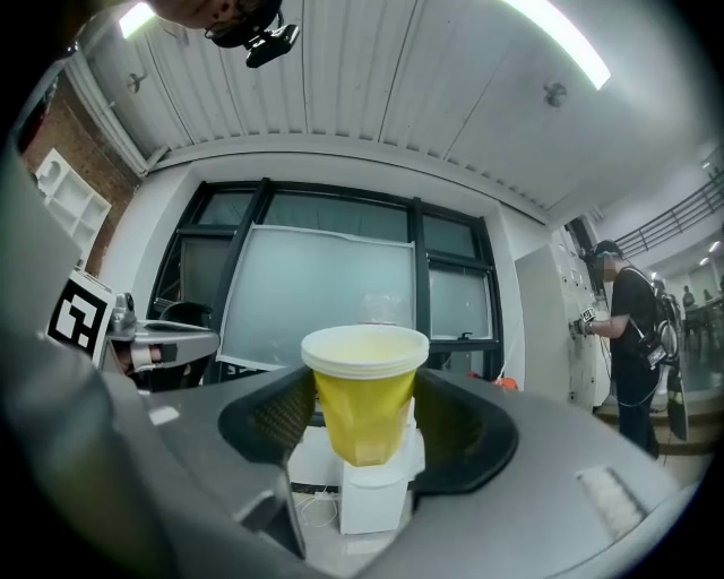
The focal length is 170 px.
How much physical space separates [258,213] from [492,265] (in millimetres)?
2578

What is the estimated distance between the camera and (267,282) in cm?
134.0

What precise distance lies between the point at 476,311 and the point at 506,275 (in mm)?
499

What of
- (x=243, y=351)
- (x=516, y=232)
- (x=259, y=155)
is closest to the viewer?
(x=243, y=351)

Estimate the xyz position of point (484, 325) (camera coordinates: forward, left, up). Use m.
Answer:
(1.530, -1.260, -0.423)

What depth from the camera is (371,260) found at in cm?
154.5

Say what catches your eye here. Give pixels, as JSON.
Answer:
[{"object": "white water dispenser", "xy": [372, 489]}, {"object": "cup", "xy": [363, 397]}]

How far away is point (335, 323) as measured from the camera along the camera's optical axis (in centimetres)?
133.7

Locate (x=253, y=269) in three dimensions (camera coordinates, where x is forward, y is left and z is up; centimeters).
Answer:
(135.0, 96.5, 13.1)

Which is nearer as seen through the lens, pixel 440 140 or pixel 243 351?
pixel 243 351

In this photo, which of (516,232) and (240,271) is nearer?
(240,271)

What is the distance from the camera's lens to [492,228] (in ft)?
5.563

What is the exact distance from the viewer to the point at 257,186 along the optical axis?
5.205ft

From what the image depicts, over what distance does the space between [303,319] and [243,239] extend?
36.97 inches

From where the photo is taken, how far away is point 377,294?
76.3cm

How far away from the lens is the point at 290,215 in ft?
5.439

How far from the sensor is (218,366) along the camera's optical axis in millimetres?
1071

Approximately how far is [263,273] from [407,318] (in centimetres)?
125.2
